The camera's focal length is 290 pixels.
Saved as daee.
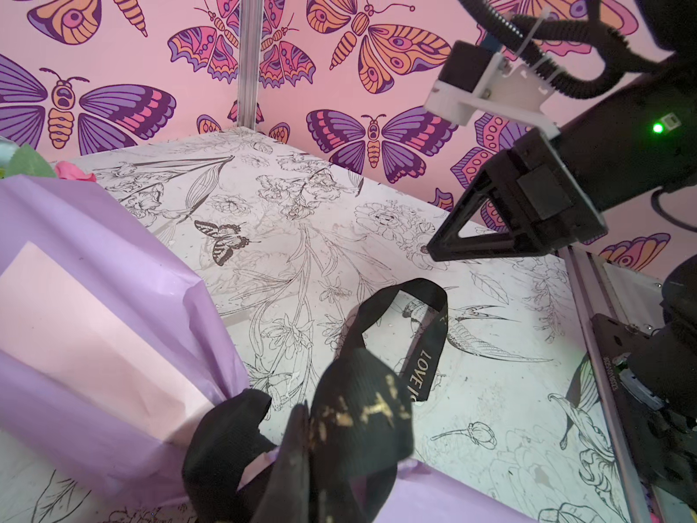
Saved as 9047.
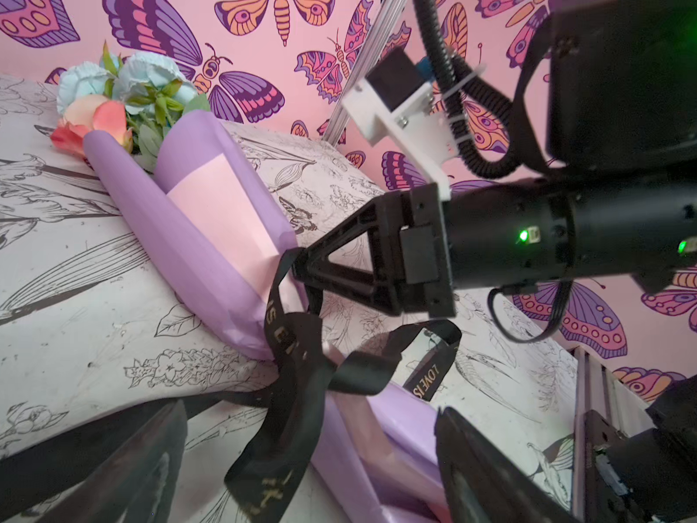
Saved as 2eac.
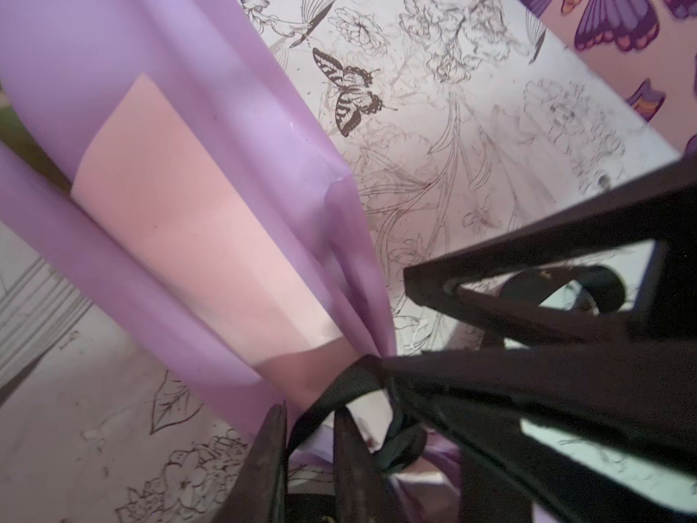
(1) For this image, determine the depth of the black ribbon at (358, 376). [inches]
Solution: 3.3
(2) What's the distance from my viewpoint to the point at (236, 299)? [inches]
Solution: 3.7
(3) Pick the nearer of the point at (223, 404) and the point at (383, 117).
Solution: point at (223, 404)
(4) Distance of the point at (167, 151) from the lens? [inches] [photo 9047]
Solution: 8.6
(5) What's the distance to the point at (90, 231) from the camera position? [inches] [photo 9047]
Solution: 8.9
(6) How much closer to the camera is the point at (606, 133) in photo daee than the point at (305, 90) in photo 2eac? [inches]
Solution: 1.9
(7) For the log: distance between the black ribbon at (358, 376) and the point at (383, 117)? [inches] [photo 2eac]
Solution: 9.1
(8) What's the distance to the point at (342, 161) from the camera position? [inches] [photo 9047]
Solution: 29.6
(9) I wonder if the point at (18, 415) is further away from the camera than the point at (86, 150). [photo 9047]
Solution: no
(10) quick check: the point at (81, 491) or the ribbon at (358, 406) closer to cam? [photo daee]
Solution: ribbon at (358, 406)
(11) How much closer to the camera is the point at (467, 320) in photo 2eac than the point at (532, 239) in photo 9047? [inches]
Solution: 2.1
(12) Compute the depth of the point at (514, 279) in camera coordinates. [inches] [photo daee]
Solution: 17.6
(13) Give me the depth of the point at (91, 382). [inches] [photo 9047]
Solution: 6.2
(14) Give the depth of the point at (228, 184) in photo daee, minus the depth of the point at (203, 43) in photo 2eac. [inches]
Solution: 13.7
